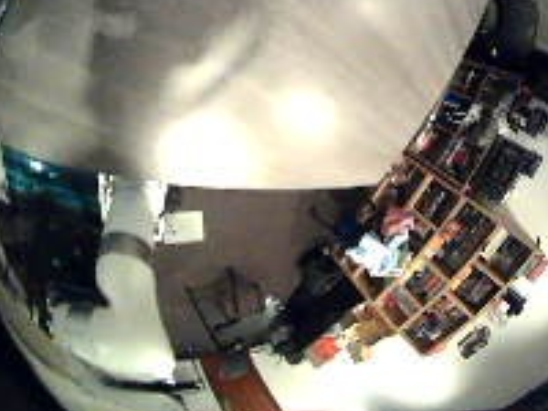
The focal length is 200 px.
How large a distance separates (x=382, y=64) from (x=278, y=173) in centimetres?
29.0

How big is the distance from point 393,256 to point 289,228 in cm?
91.7

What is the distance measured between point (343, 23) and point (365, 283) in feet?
8.240

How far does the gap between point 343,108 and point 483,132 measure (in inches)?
82.08

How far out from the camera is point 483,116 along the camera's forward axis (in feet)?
3.787

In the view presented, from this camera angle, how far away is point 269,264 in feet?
7.077

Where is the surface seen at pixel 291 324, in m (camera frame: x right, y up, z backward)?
(0.156, -1.628, -2.725)

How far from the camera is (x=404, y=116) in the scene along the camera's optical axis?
15.55 inches

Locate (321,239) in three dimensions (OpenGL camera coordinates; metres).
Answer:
(0.500, -0.383, -2.229)

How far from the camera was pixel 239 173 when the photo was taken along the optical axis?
35.2 centimetres

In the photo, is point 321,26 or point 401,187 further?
point 401,187

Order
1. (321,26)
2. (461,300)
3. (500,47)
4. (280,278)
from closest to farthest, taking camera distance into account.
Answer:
(321,26) < (500,47) < (461,300) < (280,278)

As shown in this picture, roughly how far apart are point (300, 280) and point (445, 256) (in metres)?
1.763

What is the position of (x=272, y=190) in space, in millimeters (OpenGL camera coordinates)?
(-12, 106, -1513)

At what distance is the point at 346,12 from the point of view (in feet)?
0.667

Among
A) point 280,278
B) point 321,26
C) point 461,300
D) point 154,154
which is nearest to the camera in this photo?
point 321,26

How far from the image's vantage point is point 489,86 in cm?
99.1

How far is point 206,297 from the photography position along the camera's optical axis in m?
2.174

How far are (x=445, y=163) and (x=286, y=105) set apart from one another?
6.195 ft

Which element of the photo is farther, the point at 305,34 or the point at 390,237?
the point at 390,237

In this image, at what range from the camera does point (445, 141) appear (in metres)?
1.492

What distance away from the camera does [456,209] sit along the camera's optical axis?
132.5 centimetres

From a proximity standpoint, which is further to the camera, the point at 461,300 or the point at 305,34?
the point at 461,300
